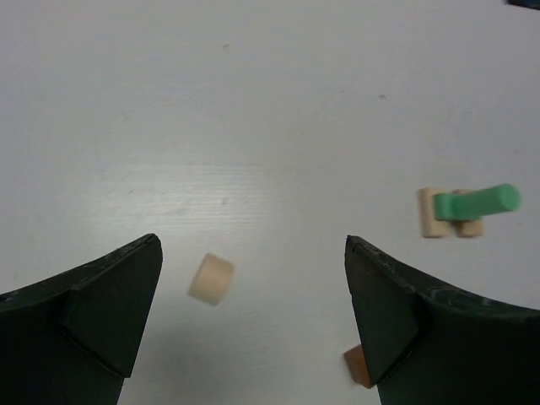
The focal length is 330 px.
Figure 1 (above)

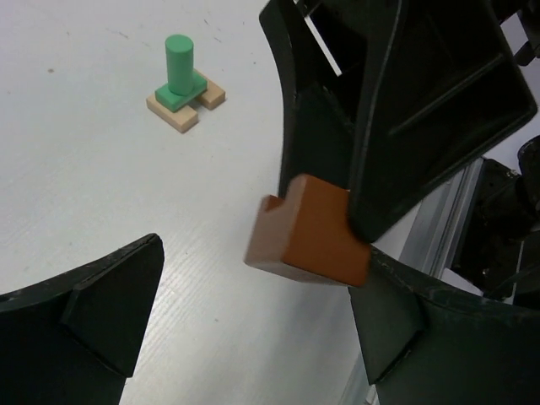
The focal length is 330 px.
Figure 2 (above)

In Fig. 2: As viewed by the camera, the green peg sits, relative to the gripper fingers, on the left.
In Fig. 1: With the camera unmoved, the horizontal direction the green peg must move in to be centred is left.
